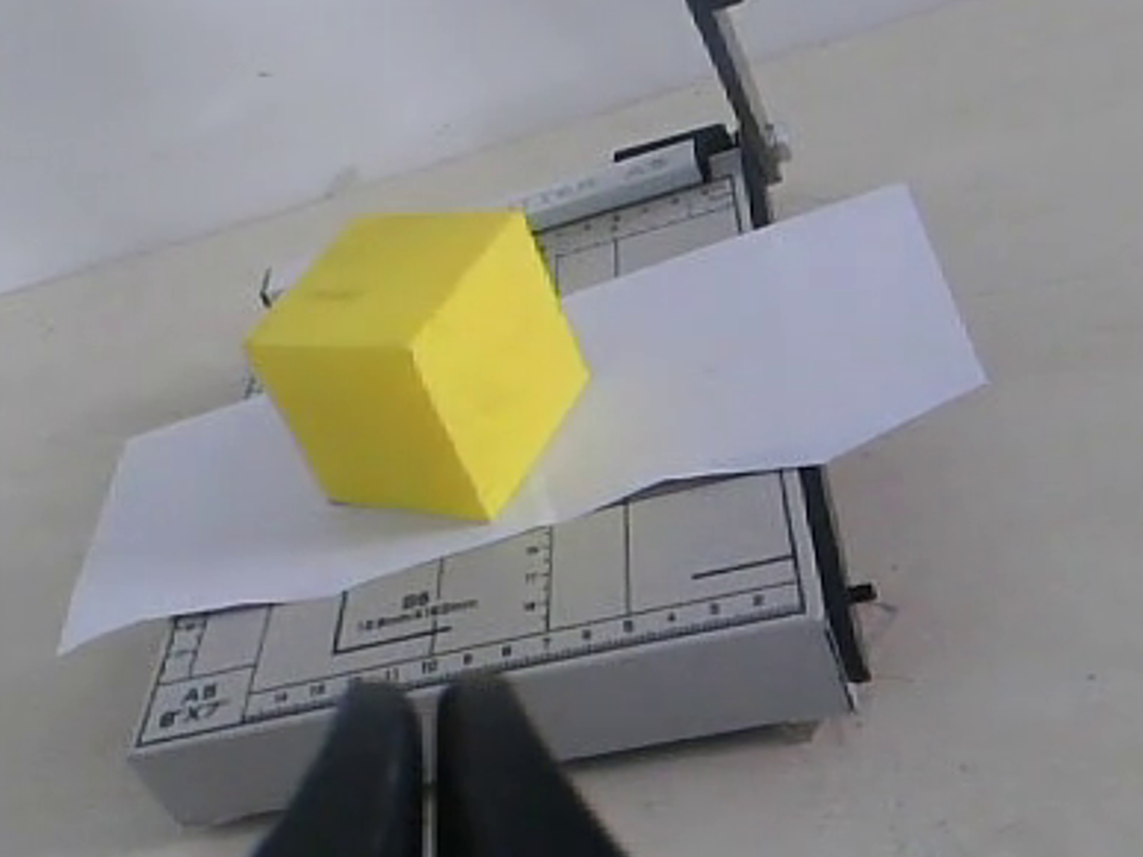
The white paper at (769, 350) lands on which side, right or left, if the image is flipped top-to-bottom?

right

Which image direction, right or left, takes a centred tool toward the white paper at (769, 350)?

right

